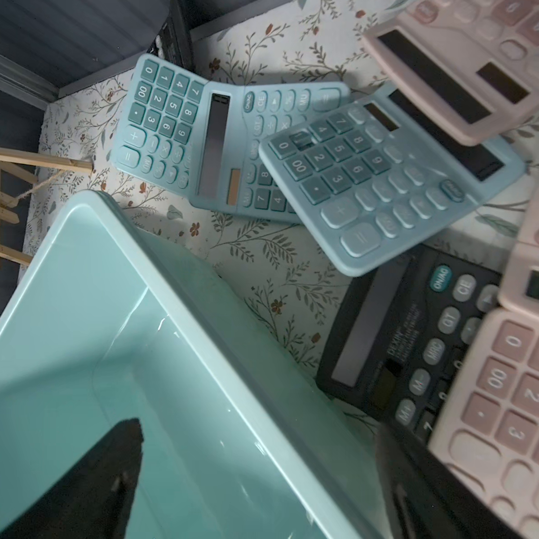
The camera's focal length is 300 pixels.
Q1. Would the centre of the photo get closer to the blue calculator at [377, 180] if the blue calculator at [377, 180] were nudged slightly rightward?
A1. no

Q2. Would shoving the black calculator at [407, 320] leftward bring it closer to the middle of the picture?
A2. yes

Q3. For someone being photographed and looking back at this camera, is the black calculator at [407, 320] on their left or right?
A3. left

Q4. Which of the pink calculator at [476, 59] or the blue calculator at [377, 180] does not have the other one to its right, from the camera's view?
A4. the pink calculator

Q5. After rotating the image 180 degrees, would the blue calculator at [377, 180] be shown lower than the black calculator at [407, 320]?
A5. yes

